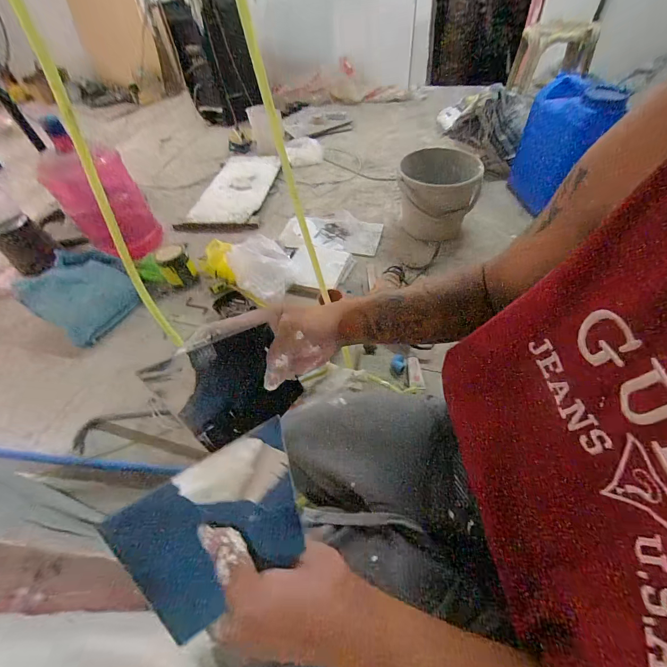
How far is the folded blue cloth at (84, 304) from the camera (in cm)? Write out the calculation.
Endpoints: (44, 320), (118, 259)
True size ~ 30.8 cm
Size in the image = sqrt((118 - 44)**2 + (320 - 259)**2) = 96 px
Focal length ~ 320 px
Distance = focal length * true size / size in the image = 320 * 30.8 / 96 = 102.7 cm
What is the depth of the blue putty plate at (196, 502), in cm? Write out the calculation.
Endpoints: (103, 541), (280, 420)
True size ~ 15.8 cm
Size in the image = sqrt((280 - 103)**2 + (541 - 420)**2) = 214 px
Distance = focal length * true size / size in the image = 320 * 15.8 / 214 = 23.6 cm
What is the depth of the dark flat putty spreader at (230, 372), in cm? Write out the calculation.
Endpoints: (157, 407), (273, 335)
True size ~ 11.8 cm
Size in the image = sqrt((273 - 157)**2 + (407 - 335)**2) = 137 px
Distance = focal length * true size / size in the image = 320 * 11.8 / 137 = 27.6 cm
